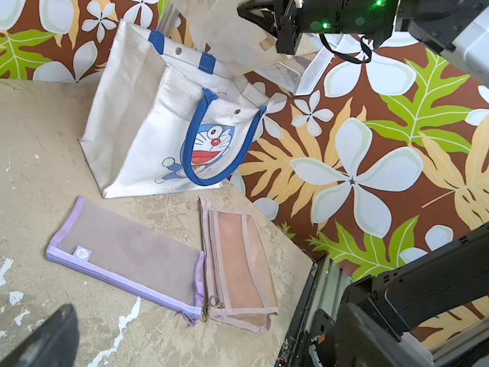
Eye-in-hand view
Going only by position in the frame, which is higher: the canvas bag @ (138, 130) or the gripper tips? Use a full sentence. In the frame, the canvas bag @ (138, 130) appears higher than the gripper tips.
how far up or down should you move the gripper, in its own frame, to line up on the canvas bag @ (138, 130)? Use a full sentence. The up/down offset of the canvas bag @ (138, 130) from the tool axis, in the end effector's frame, is 2.9in down.
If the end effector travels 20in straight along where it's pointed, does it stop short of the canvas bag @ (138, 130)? No.
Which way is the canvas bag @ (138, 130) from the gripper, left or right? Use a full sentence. With the gripper as reference, the canvas bag @ (138, 130) sits to the left.
